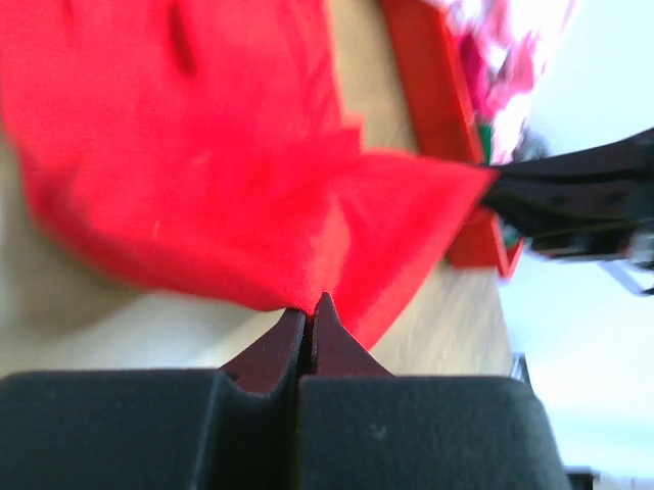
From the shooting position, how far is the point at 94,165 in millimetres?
187

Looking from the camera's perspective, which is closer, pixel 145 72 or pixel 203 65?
pixel 145 72

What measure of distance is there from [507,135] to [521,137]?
0.06m

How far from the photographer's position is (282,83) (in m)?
0.30

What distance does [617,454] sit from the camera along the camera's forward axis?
0.78 meters

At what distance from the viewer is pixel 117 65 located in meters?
0.20

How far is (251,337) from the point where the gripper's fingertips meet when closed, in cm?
12.4

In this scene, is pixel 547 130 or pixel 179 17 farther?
pixel 547 130

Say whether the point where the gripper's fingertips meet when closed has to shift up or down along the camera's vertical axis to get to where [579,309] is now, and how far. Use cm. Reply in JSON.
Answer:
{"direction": "down", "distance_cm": 9.0}

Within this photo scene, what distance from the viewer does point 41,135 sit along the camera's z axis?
172 millimetres

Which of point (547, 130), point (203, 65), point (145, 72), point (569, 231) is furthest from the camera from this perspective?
point (547, 130)

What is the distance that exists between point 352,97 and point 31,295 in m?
0.32

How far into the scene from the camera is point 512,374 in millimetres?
764

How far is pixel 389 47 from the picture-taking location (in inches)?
18.89

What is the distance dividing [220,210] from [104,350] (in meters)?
0.09

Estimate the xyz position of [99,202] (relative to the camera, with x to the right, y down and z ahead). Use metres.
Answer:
(-0.105, -0.022, 0.182)

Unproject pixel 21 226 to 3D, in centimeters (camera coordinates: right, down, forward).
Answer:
(-13.0, -1.0, 16.7)

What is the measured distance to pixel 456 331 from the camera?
21.71 inches

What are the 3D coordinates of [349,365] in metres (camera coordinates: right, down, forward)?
(0.004, 0.024, 0.081)

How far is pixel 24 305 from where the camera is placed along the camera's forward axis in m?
0.16

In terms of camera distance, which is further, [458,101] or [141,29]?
[458,101]

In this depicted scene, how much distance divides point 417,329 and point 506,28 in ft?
1.13

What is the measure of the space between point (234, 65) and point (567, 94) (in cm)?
59.3

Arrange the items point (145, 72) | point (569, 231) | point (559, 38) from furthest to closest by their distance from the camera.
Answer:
point (559, 38) → point (569, 231) → point (145, 72)

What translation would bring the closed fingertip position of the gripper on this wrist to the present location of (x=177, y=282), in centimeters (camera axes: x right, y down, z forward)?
(-6.1, -0.4, 2.8)

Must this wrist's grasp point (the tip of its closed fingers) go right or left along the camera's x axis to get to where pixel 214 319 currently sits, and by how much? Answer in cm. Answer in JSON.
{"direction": "left", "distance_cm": 6.3}

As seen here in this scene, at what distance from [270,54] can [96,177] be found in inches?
6.43
